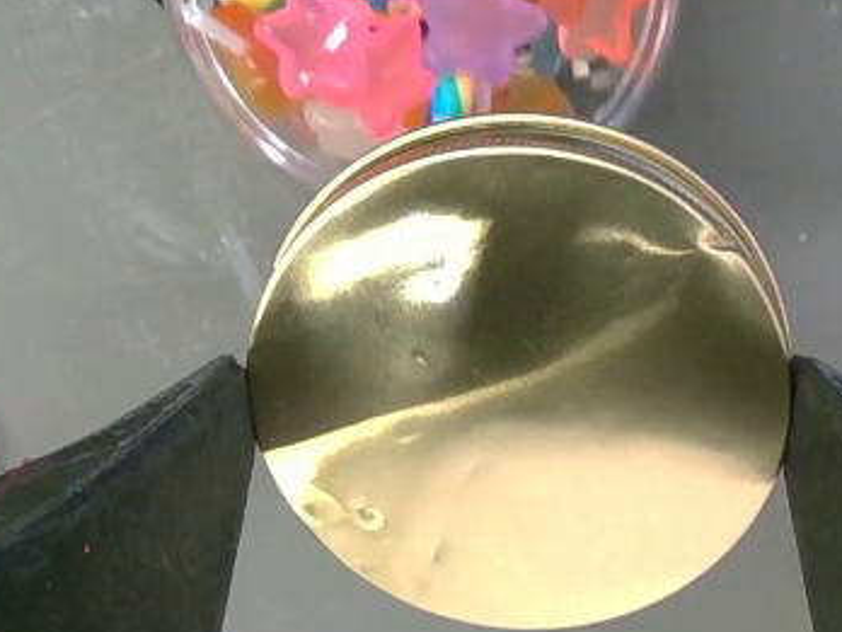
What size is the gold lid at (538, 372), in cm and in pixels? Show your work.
Actual span ≈ 7.8 cm
Edge pixels: (247, 362), (787, 381)
Apparent span = sqrt((787 - 247)^2 + (381 - 362)^2) = 540 px
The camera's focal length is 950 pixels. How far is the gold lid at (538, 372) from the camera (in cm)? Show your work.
Depth = focal length * actual span / apparent span = 950 * 7.8 / 540 = 13.7 cm
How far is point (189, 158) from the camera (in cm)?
21.4
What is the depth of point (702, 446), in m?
0.139
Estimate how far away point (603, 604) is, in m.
0.148
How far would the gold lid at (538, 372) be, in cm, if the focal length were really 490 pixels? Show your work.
Depth = focal length * actual span / apparent span = 490 * 7.8 / 540 = 7.1 cm
